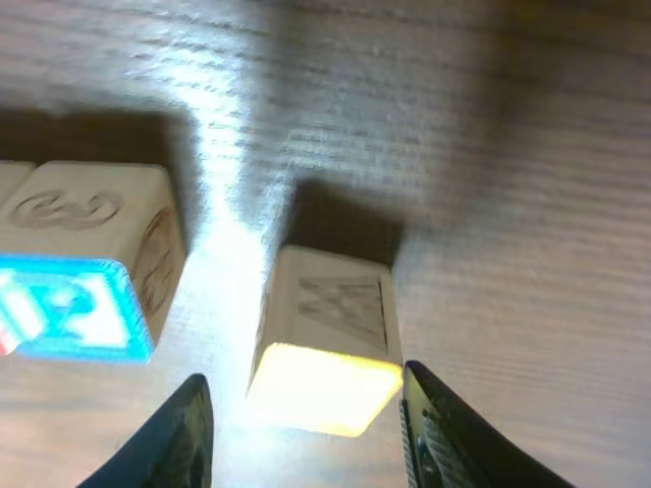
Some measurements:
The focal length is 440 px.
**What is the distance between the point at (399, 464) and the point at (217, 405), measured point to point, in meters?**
I get 0.087 meters.

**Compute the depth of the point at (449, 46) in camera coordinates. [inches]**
Depth: 3.1 inches.

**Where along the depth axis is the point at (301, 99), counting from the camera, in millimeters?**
About 85 millimeters from the camera.

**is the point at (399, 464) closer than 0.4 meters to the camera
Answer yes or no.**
Yes.

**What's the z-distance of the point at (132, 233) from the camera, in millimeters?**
Estimated at 80 millimeters.

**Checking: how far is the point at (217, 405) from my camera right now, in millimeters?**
Maybe 167 millimeters.

